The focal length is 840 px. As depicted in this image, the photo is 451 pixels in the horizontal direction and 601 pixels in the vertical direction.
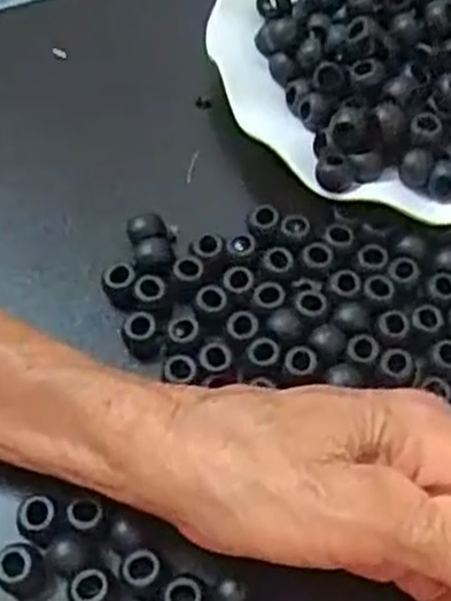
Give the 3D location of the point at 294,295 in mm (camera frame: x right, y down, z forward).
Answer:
(26, -2, 317)

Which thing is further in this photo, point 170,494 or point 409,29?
point 409,29

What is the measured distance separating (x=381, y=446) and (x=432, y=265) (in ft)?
0.385

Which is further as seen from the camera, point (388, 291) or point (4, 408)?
point (388, 291)

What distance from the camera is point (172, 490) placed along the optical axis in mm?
229

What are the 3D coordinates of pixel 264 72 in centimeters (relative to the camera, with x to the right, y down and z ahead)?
(1.7, -9.7, 36.1)

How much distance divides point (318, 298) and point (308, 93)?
8.7 centimetres

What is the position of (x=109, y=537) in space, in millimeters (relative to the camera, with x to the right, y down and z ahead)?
(-37, 77, 278)

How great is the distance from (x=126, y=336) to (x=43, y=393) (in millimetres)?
61

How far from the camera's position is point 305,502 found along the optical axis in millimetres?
213

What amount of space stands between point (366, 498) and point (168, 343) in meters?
0.120

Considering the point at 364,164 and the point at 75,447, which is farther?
the point at 364,164

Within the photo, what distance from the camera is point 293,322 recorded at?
0.312 m

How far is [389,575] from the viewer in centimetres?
25.7

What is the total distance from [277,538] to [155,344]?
0.370 ft

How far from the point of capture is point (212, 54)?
355 mm

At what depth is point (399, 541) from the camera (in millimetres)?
210

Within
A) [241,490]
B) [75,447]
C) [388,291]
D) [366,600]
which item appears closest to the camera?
[241,490]

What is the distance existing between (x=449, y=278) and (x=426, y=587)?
0.120 meters

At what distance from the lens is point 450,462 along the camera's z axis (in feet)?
0.741

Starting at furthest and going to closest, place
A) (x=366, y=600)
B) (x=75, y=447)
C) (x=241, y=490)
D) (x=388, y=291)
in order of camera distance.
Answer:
1. (x=388, y=291)
2. (x=366, y=600)
3. (x=75, y=447)
4. (x=241, y=490)

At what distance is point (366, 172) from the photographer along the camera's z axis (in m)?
0.324

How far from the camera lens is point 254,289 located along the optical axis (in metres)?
0.319
